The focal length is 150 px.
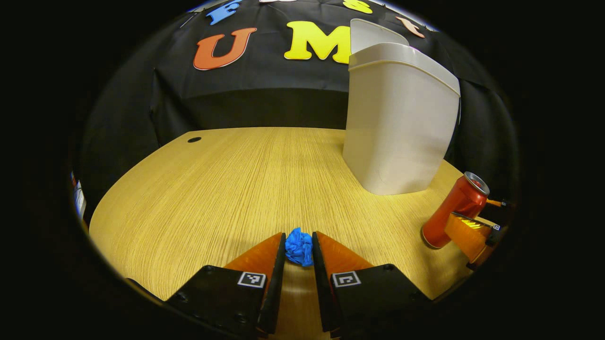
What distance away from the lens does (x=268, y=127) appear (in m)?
0.552

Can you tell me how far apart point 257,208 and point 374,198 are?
0.580 ft

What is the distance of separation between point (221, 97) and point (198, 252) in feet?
1.969

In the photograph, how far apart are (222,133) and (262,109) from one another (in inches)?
7.26

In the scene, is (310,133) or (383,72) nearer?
(383,72)

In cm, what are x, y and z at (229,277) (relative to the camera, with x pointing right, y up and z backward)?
(-3.9, -6.6, -5.8)

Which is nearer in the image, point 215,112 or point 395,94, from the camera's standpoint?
point 395,94

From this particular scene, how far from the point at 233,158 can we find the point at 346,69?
57.8 cm

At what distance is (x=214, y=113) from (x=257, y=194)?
0.522 m

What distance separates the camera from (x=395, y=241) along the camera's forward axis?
14.3cm

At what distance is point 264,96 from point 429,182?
598 mm

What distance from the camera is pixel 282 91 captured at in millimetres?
488

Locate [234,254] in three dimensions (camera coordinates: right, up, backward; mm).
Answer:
(-69, -96, -126)

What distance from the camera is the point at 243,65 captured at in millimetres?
416

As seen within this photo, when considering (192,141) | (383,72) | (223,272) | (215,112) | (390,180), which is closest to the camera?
(223,272)

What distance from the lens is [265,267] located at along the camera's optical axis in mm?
81

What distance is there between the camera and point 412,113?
143 mm

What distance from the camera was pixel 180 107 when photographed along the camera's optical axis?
451mm

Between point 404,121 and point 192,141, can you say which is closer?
point 404,121

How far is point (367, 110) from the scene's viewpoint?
0.652 ft

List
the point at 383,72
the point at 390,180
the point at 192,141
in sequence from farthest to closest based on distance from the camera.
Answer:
the point at 192,141 > the point at 390,180 > the point at 383,72

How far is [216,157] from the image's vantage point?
1.022ft

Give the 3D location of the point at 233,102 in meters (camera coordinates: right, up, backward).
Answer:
(-0.264, 0.317, -0.493)
